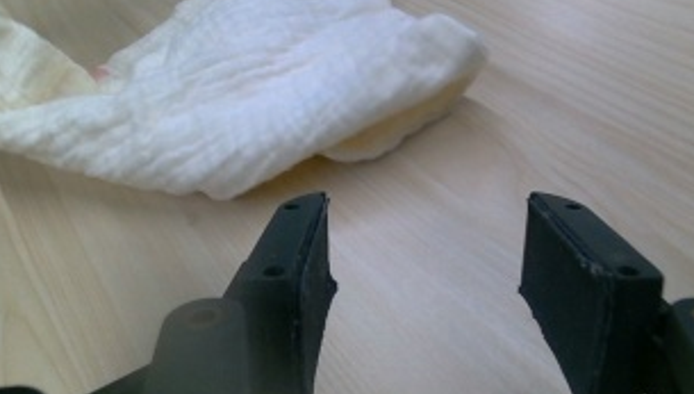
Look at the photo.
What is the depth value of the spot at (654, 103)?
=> approx. 180 millimetres
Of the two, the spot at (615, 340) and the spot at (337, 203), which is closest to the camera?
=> the spot at (615, 340)
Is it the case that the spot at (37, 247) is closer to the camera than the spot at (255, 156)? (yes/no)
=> no
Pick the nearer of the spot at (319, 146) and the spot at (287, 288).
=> the spot at (287, 288)
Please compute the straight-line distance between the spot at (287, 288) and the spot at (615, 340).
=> approx. 48 millimetres
